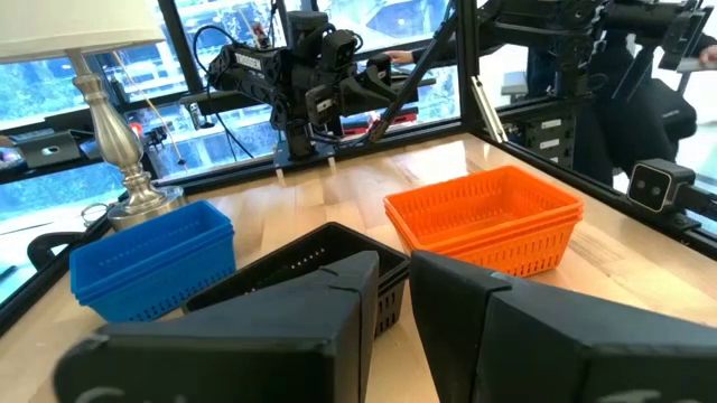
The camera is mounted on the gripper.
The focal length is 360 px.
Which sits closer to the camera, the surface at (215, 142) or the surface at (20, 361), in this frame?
The surface at (20, 361), it seems.

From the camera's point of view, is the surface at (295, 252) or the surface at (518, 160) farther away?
The surface at (518, 160), by depth.

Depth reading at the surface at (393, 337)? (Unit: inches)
12.0 in from the camera.

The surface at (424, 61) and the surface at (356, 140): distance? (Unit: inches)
Close to 9.1 in.

